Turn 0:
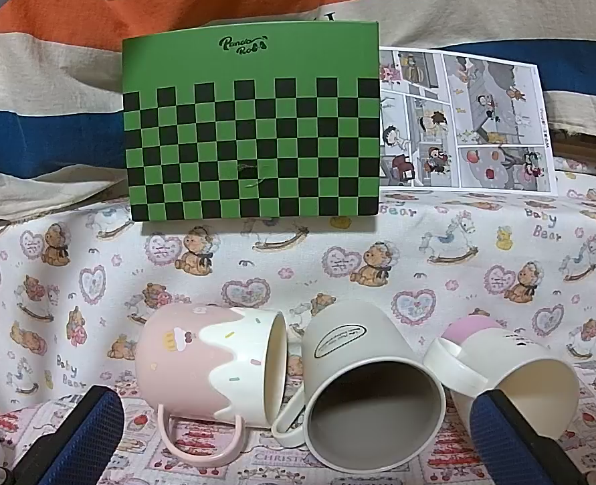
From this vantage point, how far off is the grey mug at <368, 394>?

About 26.9 cm from the camera.

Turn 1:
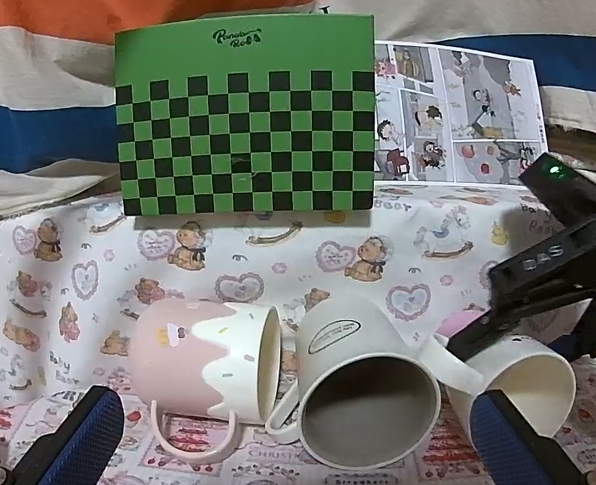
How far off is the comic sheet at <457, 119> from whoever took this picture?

Depth: 38.0 cm.

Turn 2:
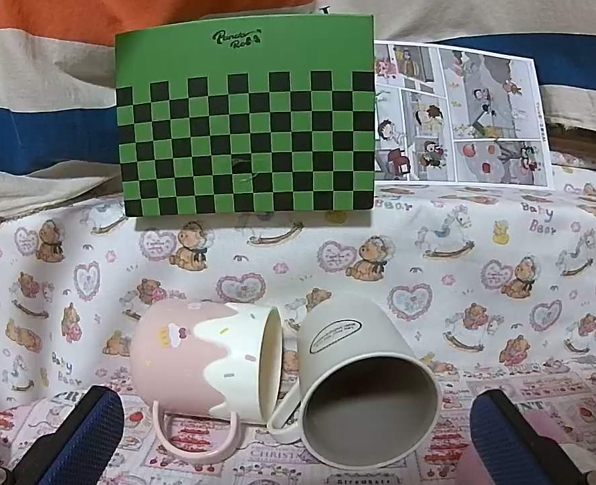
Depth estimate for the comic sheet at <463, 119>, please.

That's 38.0 cm.

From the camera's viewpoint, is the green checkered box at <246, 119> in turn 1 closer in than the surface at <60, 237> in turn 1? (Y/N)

Y

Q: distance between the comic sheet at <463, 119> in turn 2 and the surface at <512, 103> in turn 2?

My estimate is 7.2 cm.

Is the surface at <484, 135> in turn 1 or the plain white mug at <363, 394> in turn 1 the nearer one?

The plain white mug at <363, 394> in turn 1 is nearer the lens.

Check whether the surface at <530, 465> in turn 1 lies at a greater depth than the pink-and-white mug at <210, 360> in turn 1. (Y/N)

N

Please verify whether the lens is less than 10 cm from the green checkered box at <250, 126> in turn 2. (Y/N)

N

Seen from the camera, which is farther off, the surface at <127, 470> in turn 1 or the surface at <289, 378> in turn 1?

It's the surface at <289, 378> in turn 1.

